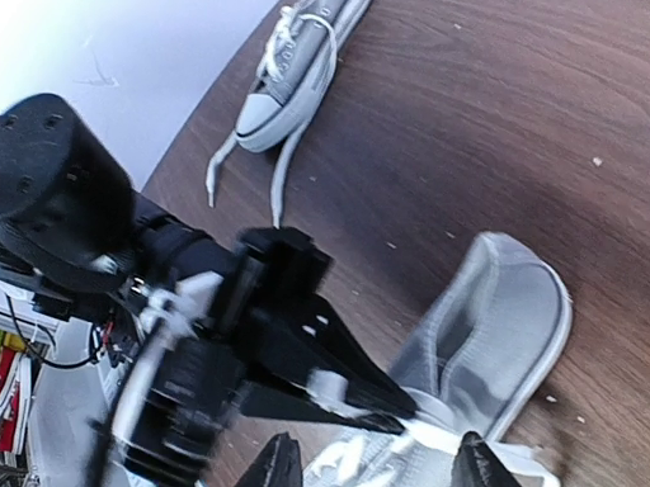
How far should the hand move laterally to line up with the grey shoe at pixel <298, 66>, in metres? I'd say 0.076 m left.
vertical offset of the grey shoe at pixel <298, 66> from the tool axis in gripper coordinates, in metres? It's 0.066 m up in the gripper's frame.
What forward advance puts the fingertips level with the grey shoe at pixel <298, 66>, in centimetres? Something like 40.0 cm.
